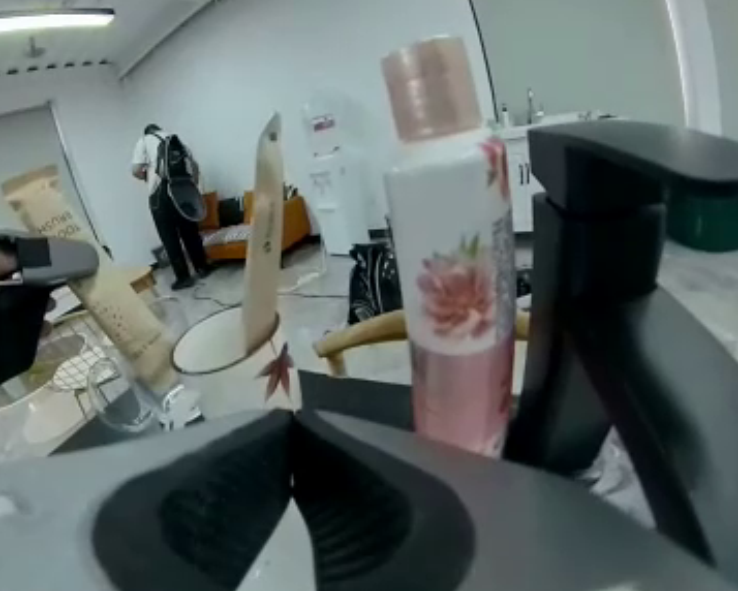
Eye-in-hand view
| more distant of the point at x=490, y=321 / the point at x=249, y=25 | The point at x=249, y=25 |
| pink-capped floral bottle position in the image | x=462, y=267 |
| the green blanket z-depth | Green blanket not found |
